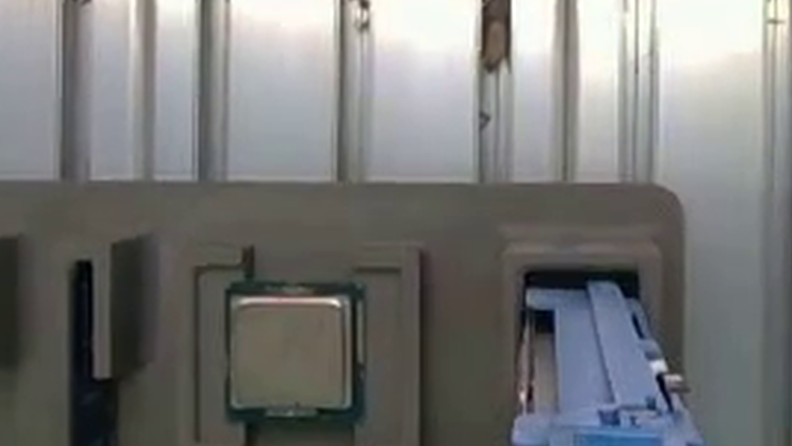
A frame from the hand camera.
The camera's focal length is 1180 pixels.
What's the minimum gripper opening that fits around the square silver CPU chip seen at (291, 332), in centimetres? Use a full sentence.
Width-wise, the square silver CPU chip seen at (291, 332) comes in at 3.4 cm.
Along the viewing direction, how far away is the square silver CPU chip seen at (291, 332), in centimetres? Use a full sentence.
The z-distance from the camera to the square silver CPU chip seen at (291, 332) is 30.9 cm.
